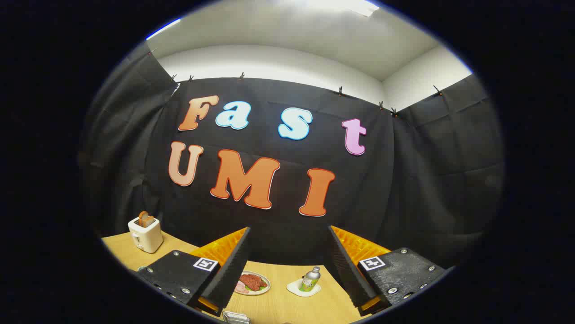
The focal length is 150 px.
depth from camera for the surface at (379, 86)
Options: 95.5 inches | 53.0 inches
53.0 inches
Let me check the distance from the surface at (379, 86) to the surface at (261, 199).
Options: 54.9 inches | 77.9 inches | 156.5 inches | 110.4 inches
77.9 inches
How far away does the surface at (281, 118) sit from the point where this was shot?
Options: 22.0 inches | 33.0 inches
33.0 inches
